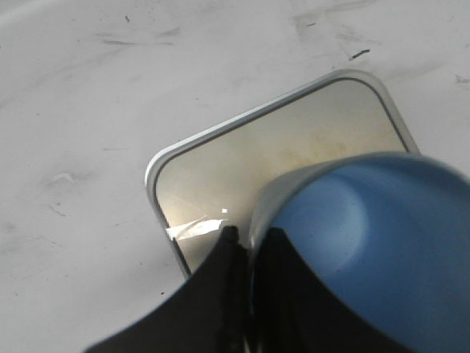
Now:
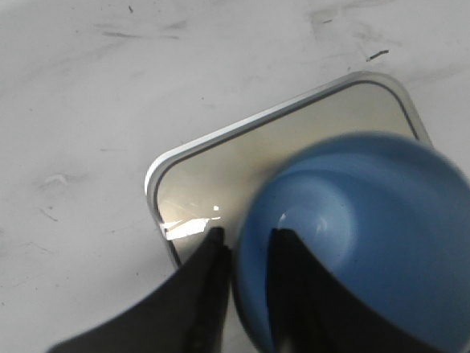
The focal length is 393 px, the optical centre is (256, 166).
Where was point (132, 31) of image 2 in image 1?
[130, 39]
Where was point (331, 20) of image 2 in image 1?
[315, 23]
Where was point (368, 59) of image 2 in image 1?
[350, 59]
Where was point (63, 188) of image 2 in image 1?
[69, 186]
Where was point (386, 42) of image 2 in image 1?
[367, 42]
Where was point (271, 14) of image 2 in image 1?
[259, 18]
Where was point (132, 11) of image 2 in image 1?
[128, 21]
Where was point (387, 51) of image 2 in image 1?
[368, 50]
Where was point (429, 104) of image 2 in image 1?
[409, 99]
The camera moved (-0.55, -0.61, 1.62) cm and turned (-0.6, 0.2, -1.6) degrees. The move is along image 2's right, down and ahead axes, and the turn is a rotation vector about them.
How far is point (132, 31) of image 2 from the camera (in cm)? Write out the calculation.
In image 1: (130, 39)
Lens distortion: small
Without the rotation = (130, 39) rotated by (0.6, -0.2, 1.6) degrees = (132, 31)
Parallax in x = 132 - 132 = 0 px, too small to triangulate
Depth by eye ≈ 23.5 cm
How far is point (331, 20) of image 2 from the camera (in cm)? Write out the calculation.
In image 1: (315, 23)
Lens distortion: small
Without the rotation = (315, 23) rotated by (0.6, -0.2, 1.6) degrees = (318, 20)
Parallax in x = 318 - 331 = -13 px
Pixels from centre = 318 - 256 = 62 px
Depth = (focal length · move right - pixels from centre · move ahead) / parallax = (393 · (-0.55) - 62 · 1.62) / (-13) = (-216.15 - 100.44) / (-13) = -316.59 / (-13) = 24.4 cm
